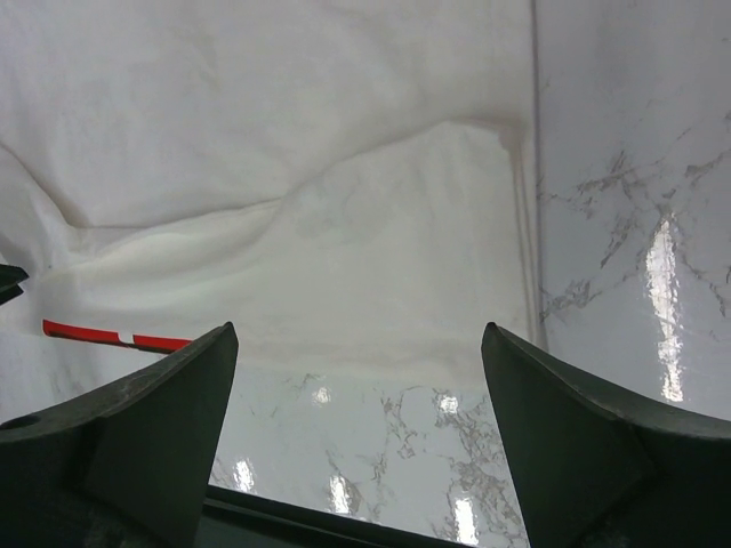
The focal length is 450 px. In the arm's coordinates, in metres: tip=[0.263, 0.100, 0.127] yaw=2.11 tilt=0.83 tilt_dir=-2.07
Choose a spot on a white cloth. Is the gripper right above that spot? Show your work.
White cloth: at (201, 170)
Going straight down, the gripper lands at: (461, 279)
Error right in the image ≈ -0.196 m
Error up in the image ≈ 0.066 m
Image right, in the arm's axes = (cos(yaw), sin(yaw)) = (cos(2.11), sin(2.11)) = (-0.513, 0.858)
Image up, in the arm's axes = (-sin(yaw), cos(yaw)) = (-0.858, -0.513)
Move = error right × image right + error up × image up = -0.196 × (-0.513, 0.858) + 0.066 × (-0.858, -0.513) = (0.044, -0.202) m
Goal = tip + move = (0.263, 0.100) + (0.044, -0.202) = (0.307, -0.102) m
Distance to move = √(0.044² + (-0.202)²) = 0.207 m
Lined up (within 0.02 m)? 0.207 ≥ 0.02, so no
